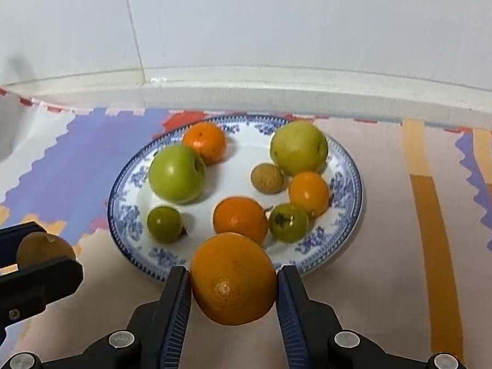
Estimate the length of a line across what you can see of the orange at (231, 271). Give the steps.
Real span ≈ 3.2 cm
Edge pixels: (224, 233), (242, 324)
Span in pixels = √((242 - 224)² + (324 - 233)²) = 93 px
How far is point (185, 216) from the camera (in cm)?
27.4
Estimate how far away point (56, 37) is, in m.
0.385
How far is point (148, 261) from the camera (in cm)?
23.1
